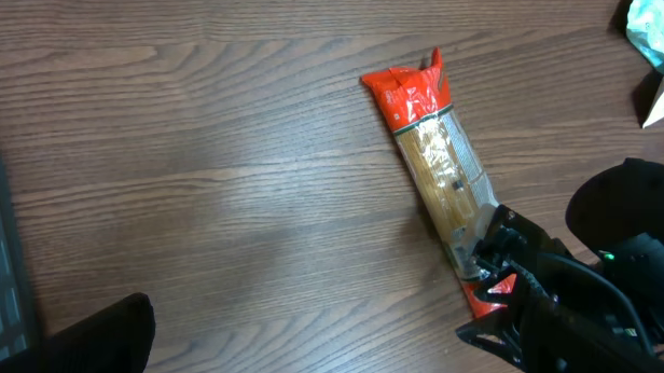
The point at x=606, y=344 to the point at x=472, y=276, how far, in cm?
33.5 centimetres.
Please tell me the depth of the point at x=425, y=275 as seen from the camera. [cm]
39.8 centimetres.
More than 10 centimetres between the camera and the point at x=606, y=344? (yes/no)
No.
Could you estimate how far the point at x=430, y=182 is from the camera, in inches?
14.7 inches.
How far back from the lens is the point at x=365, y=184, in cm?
38.1 centimetres.
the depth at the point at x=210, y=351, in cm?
34.2 centimetres.
